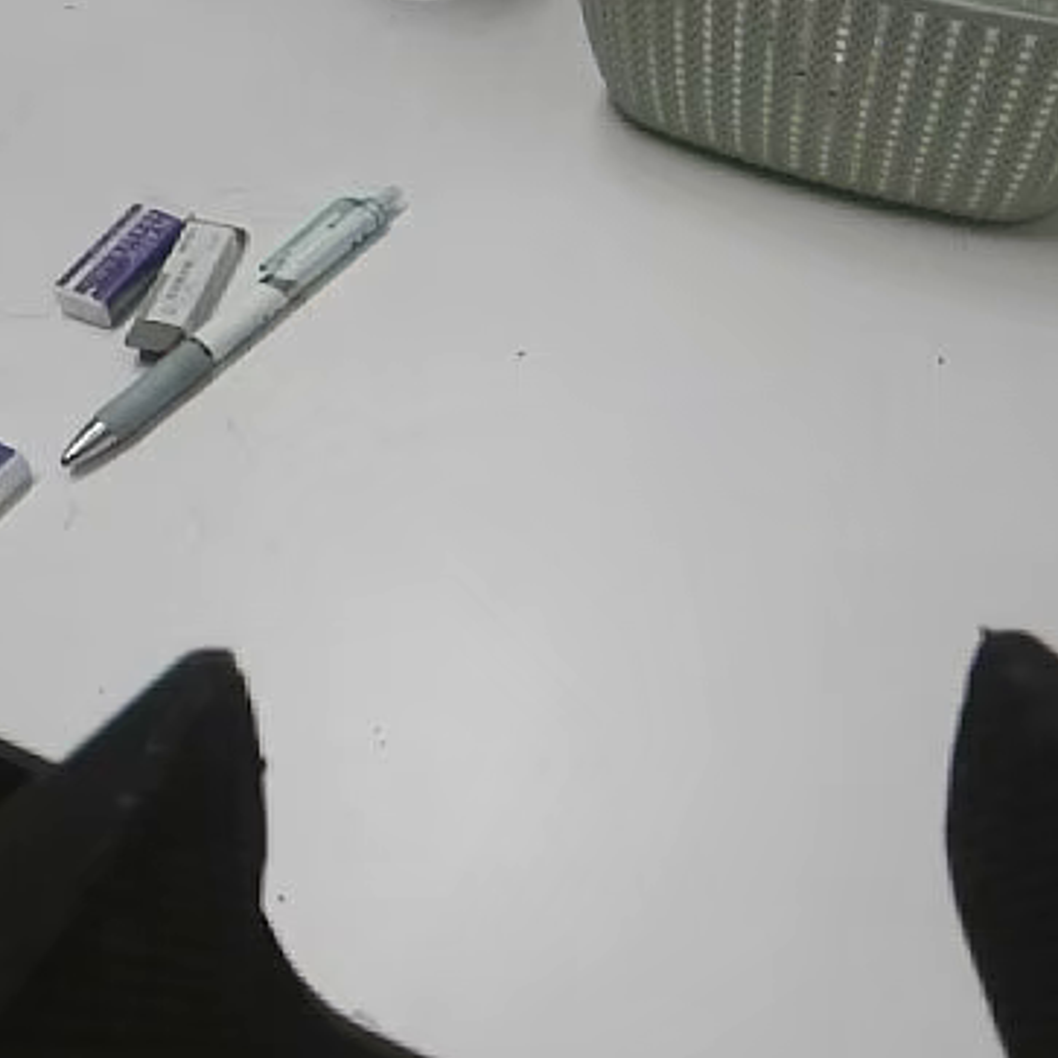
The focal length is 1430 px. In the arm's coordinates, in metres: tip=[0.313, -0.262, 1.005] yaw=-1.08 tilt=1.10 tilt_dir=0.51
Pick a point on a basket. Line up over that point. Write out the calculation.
Basket: pixel (957, 77)
Spot straight below the gripper: below the image
Offset right in the image ≈ 0.105 m
Offset up in the image ≈ 0.300 m
Image right, in the arm's axes = (cos(yaw), sin(yaw)) = (cos(-1.08), sin(-1.08)) = (0.471, -0.882)
Image up, in the arm's axes = (-sin(yaw), cos(yaw)) = (0.882, 0.471)
Move = offset right × image right + offset up × image up = 0.105 × (0.471, -0.882) + 0.300 × (0.882, 0.471) = (0.314, 0.049) m
Goal = tip + move = (0.313, -0.262) + (0.314, 0.049) = (0.627, -0.213) m
Length of the move = √(0.314² + 0.049²) = 0.318 m
Lined up to begin with (within 0.02 m)? 0.318 ≥ 0.02, so no
